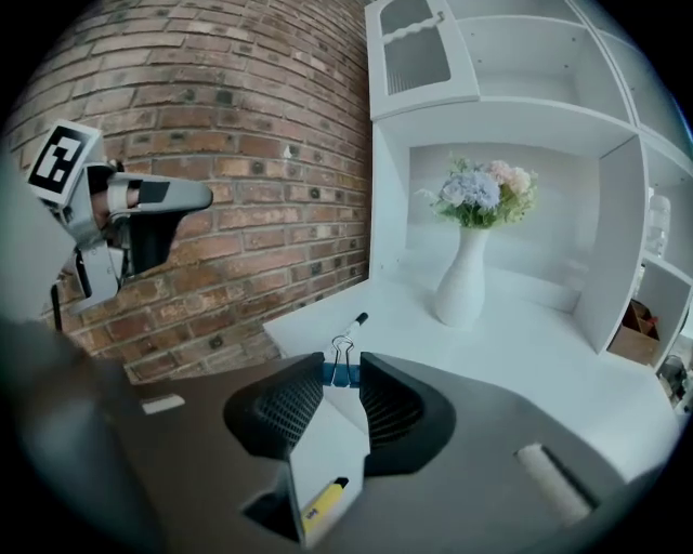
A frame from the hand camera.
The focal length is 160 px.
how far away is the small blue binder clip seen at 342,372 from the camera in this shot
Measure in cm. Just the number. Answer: 10.4
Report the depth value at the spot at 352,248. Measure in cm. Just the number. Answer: 64.8
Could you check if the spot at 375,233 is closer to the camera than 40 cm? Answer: No.
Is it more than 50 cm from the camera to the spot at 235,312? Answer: No.
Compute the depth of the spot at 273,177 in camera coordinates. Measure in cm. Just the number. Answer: 35.6
